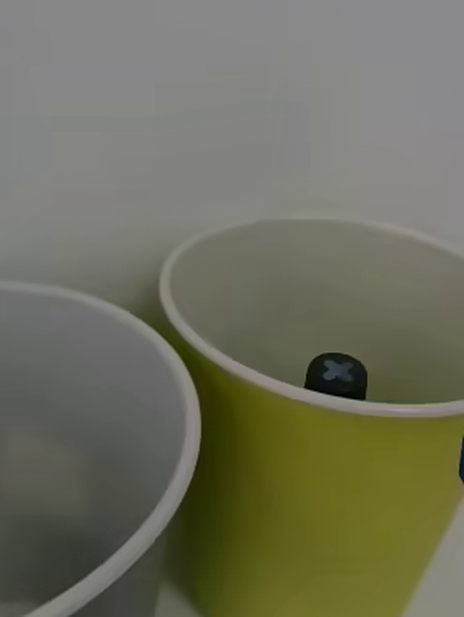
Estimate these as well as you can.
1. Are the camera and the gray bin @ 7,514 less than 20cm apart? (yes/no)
no
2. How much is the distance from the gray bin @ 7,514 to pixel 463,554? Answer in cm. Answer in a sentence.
As the crow flies, the gray bin @ 7,514 to pixel 463,554 is 33.3cm.
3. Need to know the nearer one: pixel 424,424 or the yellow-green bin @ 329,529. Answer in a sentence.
In the comparison between pixel 424,424 and the yellow-green bin @ 329,529, the closer to the camera is pixel 424,424.
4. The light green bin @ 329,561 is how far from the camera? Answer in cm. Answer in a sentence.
The range from the camera to the light green bin @ 329,561 is 33.3cm.
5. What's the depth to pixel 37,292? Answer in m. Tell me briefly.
Along the camera's viewing axis, pixel 37,292 is 0.315m out.
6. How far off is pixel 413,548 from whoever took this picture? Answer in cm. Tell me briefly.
The distance from the camera to pixel 413,548 is 33.7cm.
